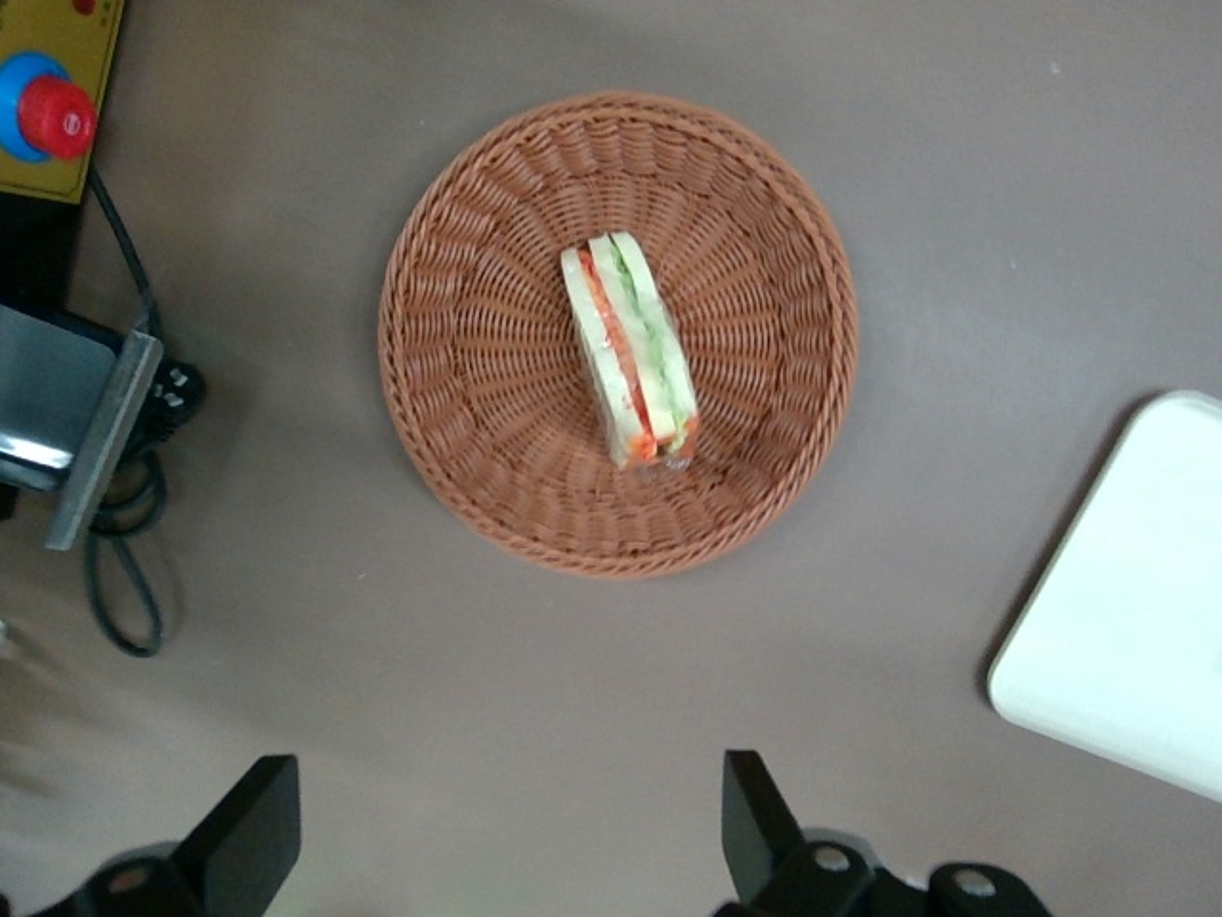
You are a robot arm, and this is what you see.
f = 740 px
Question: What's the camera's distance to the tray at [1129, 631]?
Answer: Somewhere near 21.7 inches.

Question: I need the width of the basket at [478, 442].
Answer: Close to 11.4 inches.

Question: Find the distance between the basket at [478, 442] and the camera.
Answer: It's 19.8 inches away.

